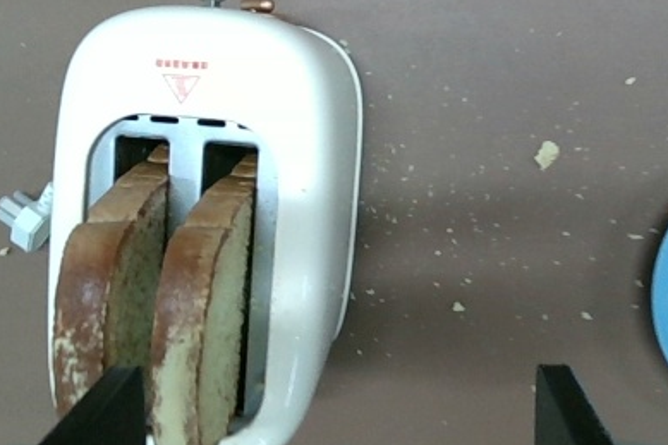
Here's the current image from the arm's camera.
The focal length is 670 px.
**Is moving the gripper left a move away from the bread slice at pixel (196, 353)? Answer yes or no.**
no

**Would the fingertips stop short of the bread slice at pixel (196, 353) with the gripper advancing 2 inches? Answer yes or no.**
yes

